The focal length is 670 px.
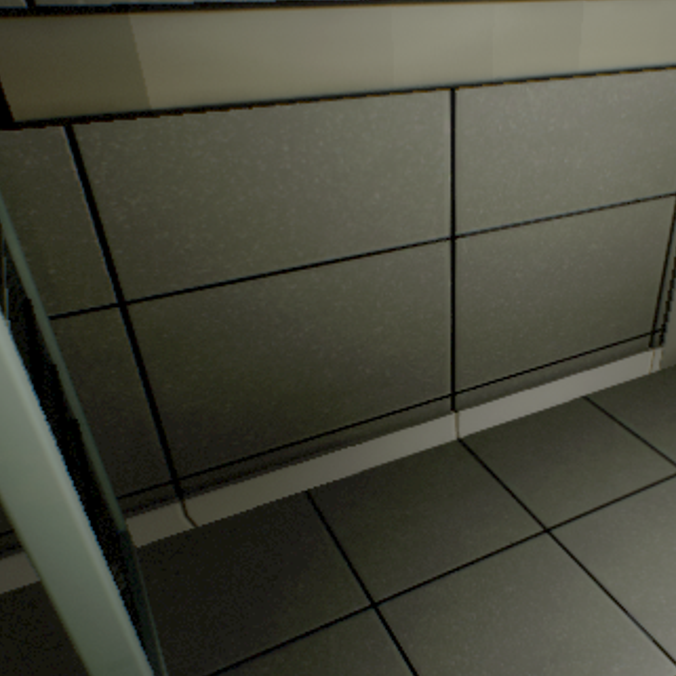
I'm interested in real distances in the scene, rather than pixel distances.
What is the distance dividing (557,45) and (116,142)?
1009mm

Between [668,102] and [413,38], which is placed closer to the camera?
[413,38]

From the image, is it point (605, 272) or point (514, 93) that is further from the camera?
point (605, 272)

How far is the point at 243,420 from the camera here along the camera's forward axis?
1797mm

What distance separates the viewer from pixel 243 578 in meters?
1.67

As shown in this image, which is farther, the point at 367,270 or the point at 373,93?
the point at 367,270

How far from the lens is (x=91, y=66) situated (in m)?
1.35

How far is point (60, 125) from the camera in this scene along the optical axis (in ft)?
4.49

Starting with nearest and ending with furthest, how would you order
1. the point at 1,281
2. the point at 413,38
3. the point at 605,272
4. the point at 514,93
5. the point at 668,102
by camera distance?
the point at 1,281, the point at 413,38, the point at 514,93, the point at 668,102, the point at 605,272

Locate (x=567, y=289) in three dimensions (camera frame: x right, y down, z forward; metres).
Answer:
(0.71, -0.15, 2.02)

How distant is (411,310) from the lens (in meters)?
1.85

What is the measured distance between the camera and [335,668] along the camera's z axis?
1.40 meters

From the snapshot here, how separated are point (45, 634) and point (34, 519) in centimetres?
89

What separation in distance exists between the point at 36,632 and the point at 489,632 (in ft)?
3.35

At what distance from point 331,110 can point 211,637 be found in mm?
1194

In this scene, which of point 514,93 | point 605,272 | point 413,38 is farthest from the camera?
point 605,272

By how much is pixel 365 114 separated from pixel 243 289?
1.58 ft

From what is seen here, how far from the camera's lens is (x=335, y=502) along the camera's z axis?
1876mm

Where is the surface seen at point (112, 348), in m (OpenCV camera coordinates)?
(-0.48, 0.04, 1.61)

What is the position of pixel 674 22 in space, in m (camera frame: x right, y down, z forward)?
(0.88, -0.81, 1.72)

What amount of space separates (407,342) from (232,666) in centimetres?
92

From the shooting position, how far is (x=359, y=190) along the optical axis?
1657mm

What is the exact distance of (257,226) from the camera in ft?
5.28
